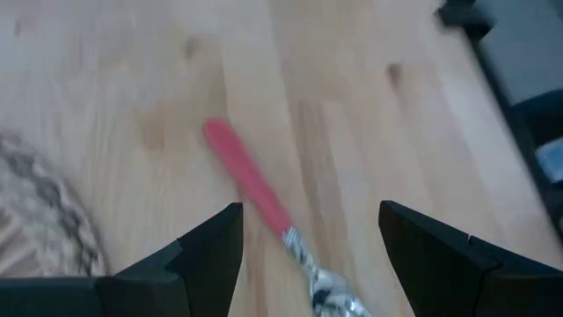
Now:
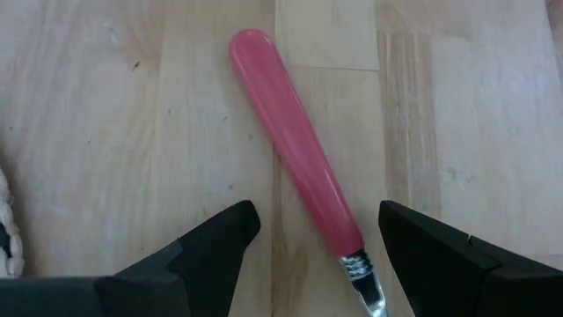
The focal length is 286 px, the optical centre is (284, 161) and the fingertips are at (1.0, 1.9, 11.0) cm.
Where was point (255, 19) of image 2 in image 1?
[214, 109]
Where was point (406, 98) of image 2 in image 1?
[310, 141]
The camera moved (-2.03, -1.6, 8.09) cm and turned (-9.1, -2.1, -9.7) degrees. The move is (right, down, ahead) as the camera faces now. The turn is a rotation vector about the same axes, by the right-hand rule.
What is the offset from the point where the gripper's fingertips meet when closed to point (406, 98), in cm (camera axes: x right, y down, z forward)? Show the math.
Same point in image 1: (310, 141)
Lens distortion: small
With the camera's turn undone = (310, 141) rotated by (9.1, 2.1, 9.7) degrees = (328, 100)
Parallax in x = 328 − 406 = -78 px
Pixels from centre = 328 − 284 = 44 px
Depth = (focal length × move right − pixels from centre × move ahead) ÷ parallax = (286 × (-2.03) − 44 × 8.09) ÷ (-78) = (-580.58 − 355.96) ÷ (-78) = -936.54 ÷ (-78) = 12.0 cm
Right of the camera = (x − centre x) × depth ÷ focal length = (406 − 284) × 12.0 ÷ 286 = 5.1 cm
Down from the camera = (y − centre y) × depth ÷ focal length = (98 − 161) × 12.0 ÷ 286 = -2.6 cm
Offset = (right, down, depth) − fingertips = (5.1, -2.6, 12.0) − (1.0, 1.9, 11.0) = (4.1, -4.5, 1.0) cm
Between the fingers? no
